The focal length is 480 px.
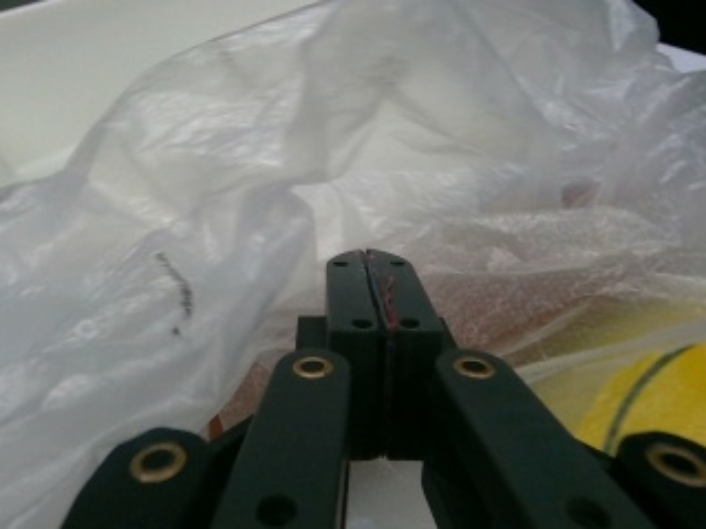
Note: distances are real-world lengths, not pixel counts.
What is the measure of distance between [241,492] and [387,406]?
3.7 cm

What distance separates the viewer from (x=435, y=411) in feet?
0.238

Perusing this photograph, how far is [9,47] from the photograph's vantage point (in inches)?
9.29

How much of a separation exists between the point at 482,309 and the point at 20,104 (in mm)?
266

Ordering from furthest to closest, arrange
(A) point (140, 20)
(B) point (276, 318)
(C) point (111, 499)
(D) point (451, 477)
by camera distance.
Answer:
(A) point (140, 20) → (B) point (276, 318) → (D) point (451, 477) → (C) point (111, 499)

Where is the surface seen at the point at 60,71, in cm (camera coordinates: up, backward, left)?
(11.0, -25.9, 16.6)

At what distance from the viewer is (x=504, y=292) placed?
0.154m

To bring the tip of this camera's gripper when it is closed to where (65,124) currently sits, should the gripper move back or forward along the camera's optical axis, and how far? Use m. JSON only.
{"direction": "forward", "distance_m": 0.160}

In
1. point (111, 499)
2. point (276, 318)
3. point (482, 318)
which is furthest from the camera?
point (482, 318)

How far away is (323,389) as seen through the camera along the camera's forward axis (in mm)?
67

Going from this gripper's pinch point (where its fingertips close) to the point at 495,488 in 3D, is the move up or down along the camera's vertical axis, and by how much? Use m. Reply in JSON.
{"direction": "down", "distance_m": 0.018}

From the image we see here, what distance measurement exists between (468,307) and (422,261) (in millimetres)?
20

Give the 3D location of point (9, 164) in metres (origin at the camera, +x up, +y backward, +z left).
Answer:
(0.058, -0.261, 0.198)

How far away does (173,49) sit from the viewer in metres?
0.303

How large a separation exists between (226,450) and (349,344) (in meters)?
0.026

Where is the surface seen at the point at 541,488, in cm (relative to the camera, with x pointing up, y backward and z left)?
(-2.4, -5.2, -2.0)

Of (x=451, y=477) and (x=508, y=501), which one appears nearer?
(x=508, y=501)

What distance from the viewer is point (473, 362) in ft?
0.248

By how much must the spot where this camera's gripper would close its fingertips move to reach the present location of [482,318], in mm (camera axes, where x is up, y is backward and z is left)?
(-9, -40, -39)

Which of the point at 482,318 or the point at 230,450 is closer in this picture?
the point at 230,450

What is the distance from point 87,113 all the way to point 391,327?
0.922 ft

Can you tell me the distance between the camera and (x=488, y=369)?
74 mm

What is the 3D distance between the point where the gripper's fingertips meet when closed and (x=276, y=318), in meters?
0.031

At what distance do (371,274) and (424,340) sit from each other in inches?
1.09

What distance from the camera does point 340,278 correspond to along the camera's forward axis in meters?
0.100

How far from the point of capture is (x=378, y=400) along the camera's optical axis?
8.3 centimetres

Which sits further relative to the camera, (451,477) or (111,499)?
(451,477)
